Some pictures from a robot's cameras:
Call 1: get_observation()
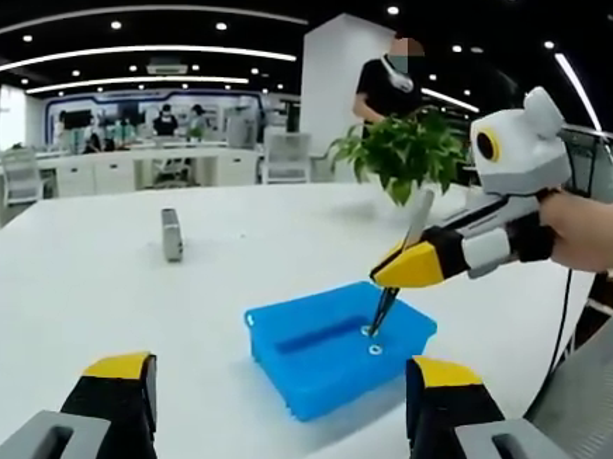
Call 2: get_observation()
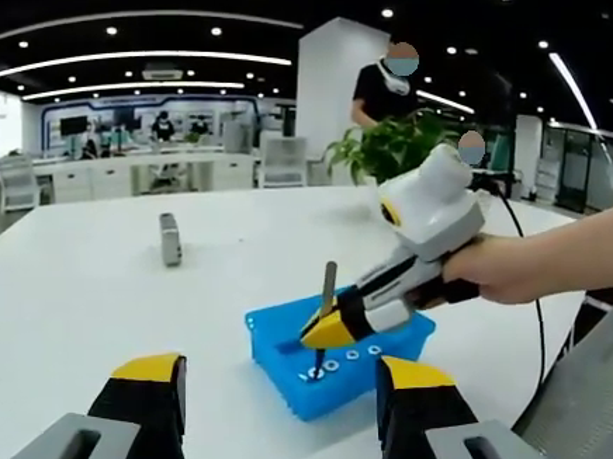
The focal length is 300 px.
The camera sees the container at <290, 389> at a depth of 214 mm.
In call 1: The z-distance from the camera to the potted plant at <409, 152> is 694 mm.
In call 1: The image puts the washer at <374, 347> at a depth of 313 mm.
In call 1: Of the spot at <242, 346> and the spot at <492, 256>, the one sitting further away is the spot at <242, 346>.
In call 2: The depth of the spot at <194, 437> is 187 mm.
